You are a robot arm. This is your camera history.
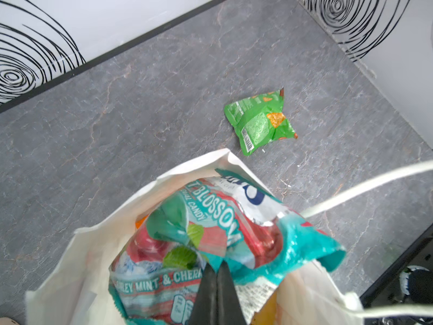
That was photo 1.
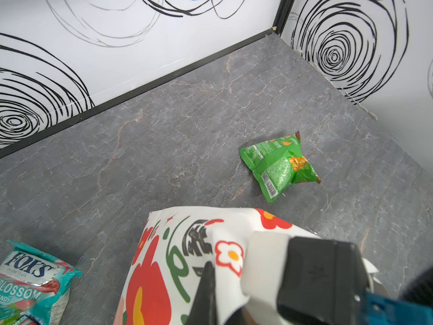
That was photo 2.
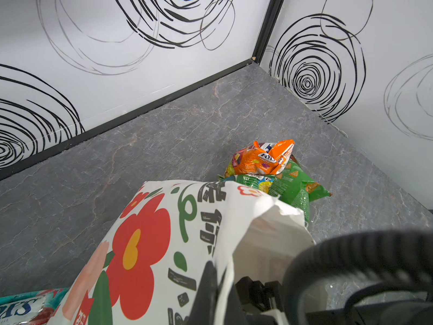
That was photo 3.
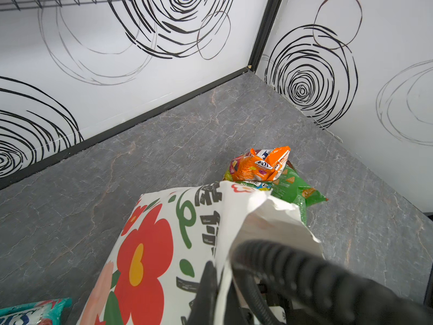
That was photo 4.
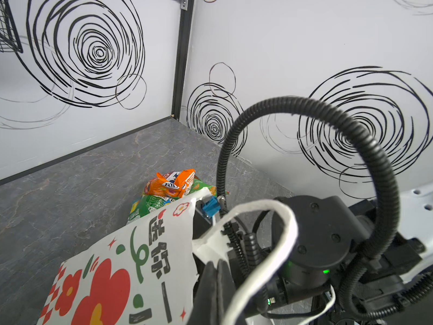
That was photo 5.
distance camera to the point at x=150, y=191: 408 millimetres
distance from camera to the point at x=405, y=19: 407 millimetres
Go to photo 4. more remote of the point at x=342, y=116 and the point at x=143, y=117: The point at x=342, y=116
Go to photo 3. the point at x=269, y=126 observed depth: 527 millimetres
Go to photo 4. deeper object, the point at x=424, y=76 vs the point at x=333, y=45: The point at x=333, y=45
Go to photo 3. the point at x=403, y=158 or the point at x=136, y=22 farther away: The point at x=403, y=158
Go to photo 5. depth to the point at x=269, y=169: 739 millimetres
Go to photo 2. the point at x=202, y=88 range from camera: 478 millimetres
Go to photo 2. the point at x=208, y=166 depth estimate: 393 millimetres
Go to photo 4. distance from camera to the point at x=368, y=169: 537 millimetres
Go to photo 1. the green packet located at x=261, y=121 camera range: 354 millimetres
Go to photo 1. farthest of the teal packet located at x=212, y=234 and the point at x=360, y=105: The point at x=360, y=105
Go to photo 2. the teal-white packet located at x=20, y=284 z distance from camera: 237 millimetres
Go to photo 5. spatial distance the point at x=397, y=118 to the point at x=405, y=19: 210 millimetres
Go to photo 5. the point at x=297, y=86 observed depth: 570 millimetres
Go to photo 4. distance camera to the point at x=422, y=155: 483 millimetres
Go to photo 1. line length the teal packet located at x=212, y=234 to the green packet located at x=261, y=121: 295 millimetres
